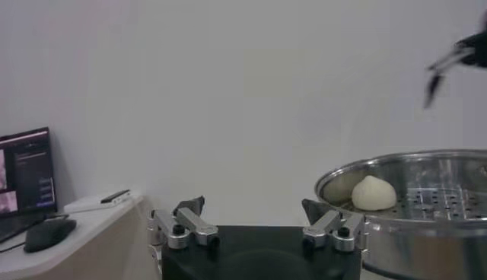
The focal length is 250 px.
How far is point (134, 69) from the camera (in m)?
0.711
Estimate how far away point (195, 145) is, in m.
0.721
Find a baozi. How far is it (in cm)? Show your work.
Pixel: (372, 192)
Opposite edges: (374, 176), (374, 210)
Span in the image = 210 - 176 = 34 px
True span ≈ 6.2 cm
Distance = focal length × true span / span in the image = 250 × 6.2 / 34 = 45.6 cm
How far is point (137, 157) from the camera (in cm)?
74.0
